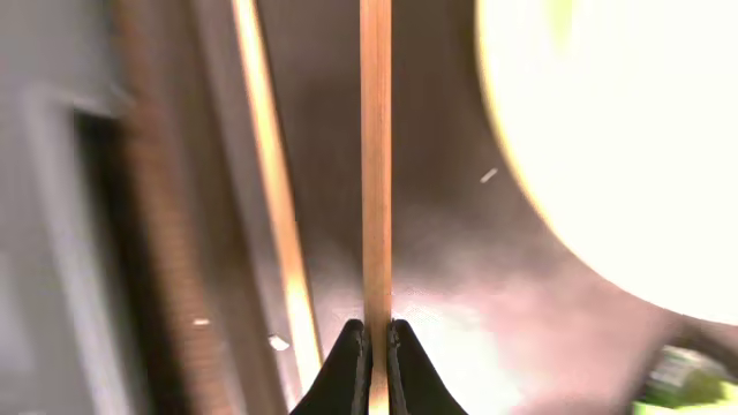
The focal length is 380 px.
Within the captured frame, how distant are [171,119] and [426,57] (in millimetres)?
89

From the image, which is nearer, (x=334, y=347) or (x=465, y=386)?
(x=334, y=347)

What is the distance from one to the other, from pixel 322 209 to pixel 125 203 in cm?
7.0

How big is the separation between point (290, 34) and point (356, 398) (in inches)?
4.34

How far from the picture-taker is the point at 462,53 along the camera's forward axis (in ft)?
0.40

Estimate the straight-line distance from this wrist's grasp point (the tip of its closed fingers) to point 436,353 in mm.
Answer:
47

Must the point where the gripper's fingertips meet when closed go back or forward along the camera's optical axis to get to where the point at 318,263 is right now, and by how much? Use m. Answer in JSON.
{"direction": "forward", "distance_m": 0.035}

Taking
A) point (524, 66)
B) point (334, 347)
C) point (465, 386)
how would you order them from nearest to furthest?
point (334, 347) < point (524, 66) < point (465, 386)

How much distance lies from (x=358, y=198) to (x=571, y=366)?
9.5 centimetres

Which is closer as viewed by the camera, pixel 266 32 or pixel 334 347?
pixel 334 347

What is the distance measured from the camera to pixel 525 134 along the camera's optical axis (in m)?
0.11

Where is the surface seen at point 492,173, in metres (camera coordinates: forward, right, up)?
(0.125, 0.040, 0.012)

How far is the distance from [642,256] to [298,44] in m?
0.13

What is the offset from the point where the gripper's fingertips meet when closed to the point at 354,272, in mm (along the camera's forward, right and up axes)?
(35, -5, 11)

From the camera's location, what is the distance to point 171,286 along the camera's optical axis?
0.13 meters

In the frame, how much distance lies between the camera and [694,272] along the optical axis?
0.12m

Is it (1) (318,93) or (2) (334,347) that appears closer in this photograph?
(2) (334,347)

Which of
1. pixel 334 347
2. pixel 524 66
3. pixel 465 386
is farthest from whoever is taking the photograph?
pixel 465 386

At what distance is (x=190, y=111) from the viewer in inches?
5.00

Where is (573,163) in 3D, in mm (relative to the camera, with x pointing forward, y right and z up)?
(117, 63, 14)

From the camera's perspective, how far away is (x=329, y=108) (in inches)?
4.92

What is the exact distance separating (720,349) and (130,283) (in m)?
0.21

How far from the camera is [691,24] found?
0.364 ft

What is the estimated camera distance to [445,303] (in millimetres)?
130

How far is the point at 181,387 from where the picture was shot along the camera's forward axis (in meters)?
0.14

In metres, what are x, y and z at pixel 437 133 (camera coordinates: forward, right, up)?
(0.125, 0.022, 0.025)

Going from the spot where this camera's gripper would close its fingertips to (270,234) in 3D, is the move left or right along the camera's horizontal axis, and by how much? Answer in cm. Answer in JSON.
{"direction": "left", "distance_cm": 3.4}
